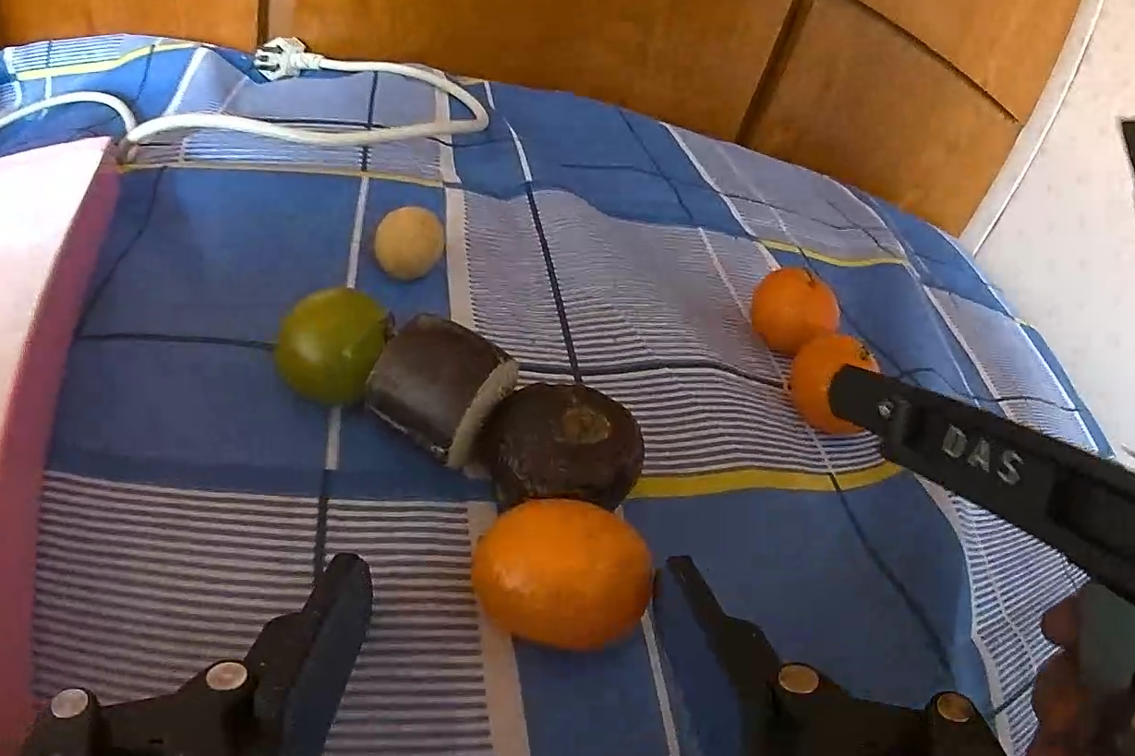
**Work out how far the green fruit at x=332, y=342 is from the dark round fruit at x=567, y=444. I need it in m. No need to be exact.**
0.07 metres.

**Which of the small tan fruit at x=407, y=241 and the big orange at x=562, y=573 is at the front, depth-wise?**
The big orange.

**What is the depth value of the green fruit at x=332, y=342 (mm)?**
142 millimetres.

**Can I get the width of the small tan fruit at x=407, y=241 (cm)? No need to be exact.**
3 centimetres.

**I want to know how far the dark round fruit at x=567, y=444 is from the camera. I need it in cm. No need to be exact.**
14 centimetres.

